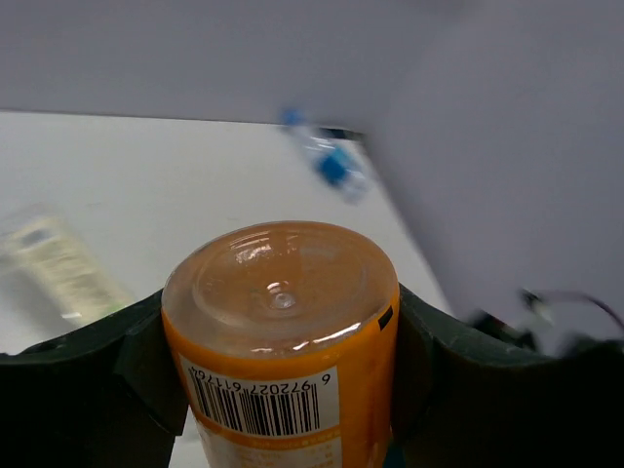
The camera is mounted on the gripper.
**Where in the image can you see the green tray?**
There isn't a green tray in this view.

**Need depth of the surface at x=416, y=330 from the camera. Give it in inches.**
3.6in

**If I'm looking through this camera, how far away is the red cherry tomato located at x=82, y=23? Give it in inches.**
I can't answer that: there isn't a red cherry tomato in the photo.

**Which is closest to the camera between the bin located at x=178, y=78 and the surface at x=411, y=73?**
I can't see the bin here.

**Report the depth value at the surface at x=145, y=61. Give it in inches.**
21.9in

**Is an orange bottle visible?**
yes

